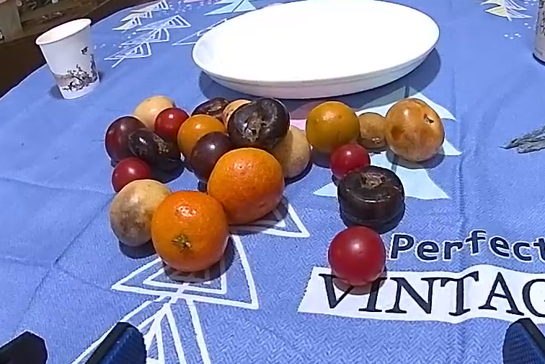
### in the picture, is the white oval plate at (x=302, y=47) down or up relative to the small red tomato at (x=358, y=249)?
up

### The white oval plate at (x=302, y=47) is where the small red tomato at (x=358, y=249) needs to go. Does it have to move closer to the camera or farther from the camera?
farther

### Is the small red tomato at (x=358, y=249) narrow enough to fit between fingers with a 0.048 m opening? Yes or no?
yes

